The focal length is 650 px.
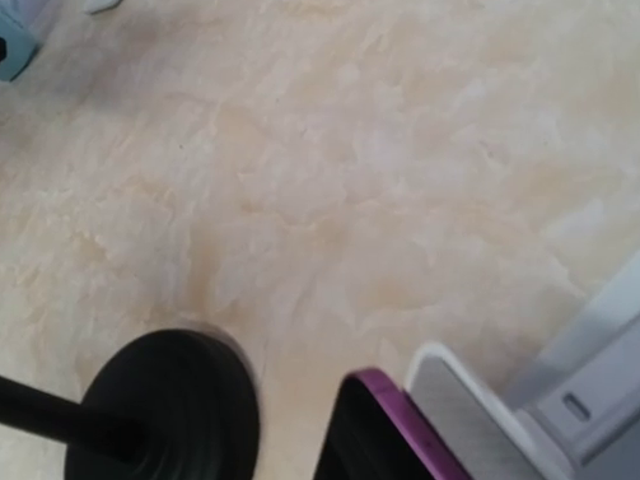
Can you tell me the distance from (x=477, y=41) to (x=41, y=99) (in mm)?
443

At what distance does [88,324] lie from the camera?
0.361m

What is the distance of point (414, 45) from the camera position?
307 mm

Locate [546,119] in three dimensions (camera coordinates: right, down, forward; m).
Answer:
(0.089, -0.047, 0.245)

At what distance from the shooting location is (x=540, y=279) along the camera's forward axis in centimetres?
21.8

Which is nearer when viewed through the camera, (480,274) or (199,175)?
(480,274)

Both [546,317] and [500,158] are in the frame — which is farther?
[500,158]

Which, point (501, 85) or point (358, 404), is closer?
point (358, 404)

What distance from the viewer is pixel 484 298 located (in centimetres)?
22.7

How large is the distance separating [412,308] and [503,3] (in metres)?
0.151

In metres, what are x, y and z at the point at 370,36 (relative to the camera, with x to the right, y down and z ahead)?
(0.027, -0.106, 0.329)

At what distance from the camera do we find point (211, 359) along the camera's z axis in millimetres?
274

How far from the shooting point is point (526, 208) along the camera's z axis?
0.764 feet

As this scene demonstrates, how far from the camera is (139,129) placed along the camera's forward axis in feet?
1.404

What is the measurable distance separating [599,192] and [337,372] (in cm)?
11.8

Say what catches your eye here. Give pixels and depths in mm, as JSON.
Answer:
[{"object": "little white phone stand", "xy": [636, 355], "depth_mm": 154}, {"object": "purple-rimmed case", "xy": [374, 457], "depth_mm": 159}]

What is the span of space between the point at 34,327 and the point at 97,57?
257 mm

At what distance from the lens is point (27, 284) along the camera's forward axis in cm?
42.6
